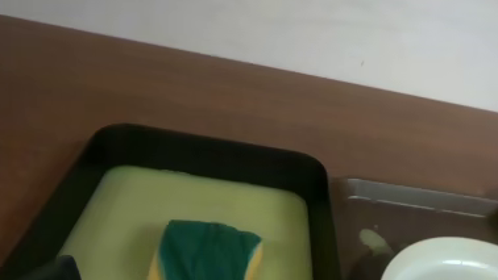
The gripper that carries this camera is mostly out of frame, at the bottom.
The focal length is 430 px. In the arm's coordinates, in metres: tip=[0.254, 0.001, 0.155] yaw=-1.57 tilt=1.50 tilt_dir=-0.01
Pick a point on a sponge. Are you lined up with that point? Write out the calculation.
Sponge: pixel (206, 263)
Spot straight below the gripper: below the image
Offset right in the image ≈ -0.025 m
Offset up in the image ≈ 0.119 m
Image right, in the arm's axes = (cos(yaw), sin(yaw)) = (cos(-1.57), sin(-1.57)) = (0.001, -1.000)
Image up, in the arm's axes = (-sin(yaw), cos(yaw)) = (1.000, 0.001)
Move = offset right · image right + offset up · image up = -0.025 · (0.001, -1.000) + 0.119 · (1.000, 0.001) = (0.119, 0.025) m
Target = tip + move = (0.254, 0.001) + (0.119, 0.025) = (0.373, 0.026) m
Distance to move = √(0.119² + 0.025²) = 0.122 m
Lined up (within 0.02 m)? 0.122 ≥ 0.02, so no
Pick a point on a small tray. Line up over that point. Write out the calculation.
Small tray: pixel (384, 212)
Spot straight below the gripper: below the image
Offset right in the image ≈ 0.121 m
Offset up in the image ≈ 0.235 m
Image right, in the arm's axes = (cos(yaw), sin(yaw)) = (cos(-1.57), sin(-1.57)) = (0.001, -1.000)
Image up, in the arm's axes = (-sin(yaw), cos(yaw)) = (1.000, 0.001)
Move = offset right · image right + offset up · image up = 0.121 · (0.001, -1.000) + 0.235 · (1.000, 0.001) = (0.235, -0.121) m
Target = tip + move = (0.254, 0.001) + (0.235, -0.121) = (0.489, -0.120) m
Distance to move = √(0.235² + (-0.121)²) = 0.264 m
Already lined up (within 0.02 m)? 0.264 ≥ 0.02, so no
